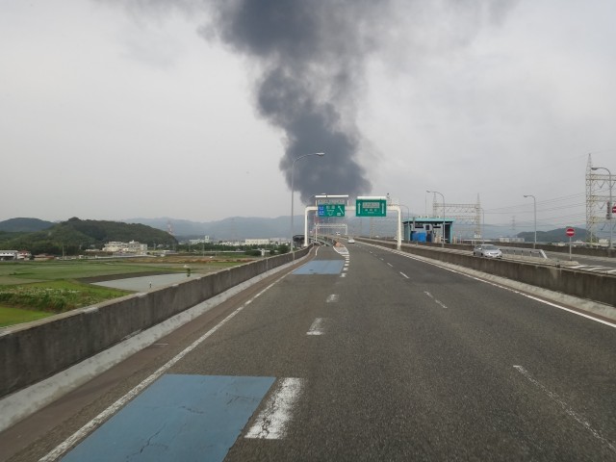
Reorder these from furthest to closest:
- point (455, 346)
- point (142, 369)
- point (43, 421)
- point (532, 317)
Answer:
point (532, 317)
point (455, 346)
point (142, 369)
point (43, 421)

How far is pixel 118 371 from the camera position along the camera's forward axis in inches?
260

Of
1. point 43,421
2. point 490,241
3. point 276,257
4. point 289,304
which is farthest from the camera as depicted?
point 490,241

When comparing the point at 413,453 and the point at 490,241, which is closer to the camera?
the point at 413,453

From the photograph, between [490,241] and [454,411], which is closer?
[454,411]

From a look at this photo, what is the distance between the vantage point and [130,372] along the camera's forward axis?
650 cm

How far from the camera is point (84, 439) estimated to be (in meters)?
4.28

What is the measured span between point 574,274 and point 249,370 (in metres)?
10.9

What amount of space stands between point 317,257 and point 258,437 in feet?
141

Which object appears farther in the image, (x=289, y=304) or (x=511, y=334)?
(x=289, y=304)

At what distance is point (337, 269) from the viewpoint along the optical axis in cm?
2916

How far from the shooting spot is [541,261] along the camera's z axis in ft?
103

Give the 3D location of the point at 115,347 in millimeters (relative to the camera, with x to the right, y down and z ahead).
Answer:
(-2906, 1761, 7047)

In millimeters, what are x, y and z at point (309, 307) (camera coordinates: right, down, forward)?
(39, 2085, 12750)

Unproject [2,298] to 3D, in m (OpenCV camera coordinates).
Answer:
(-35.43, 7.87, 54.25)

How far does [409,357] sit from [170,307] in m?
5.28

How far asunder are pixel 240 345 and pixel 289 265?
24.0 metres

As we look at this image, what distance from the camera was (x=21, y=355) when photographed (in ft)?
16.5

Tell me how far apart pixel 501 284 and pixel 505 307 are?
276 inches

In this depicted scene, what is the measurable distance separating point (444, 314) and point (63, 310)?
170 feet

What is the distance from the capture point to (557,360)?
6949mm

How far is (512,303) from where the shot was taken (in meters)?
13.2

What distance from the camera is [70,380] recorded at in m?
5.74
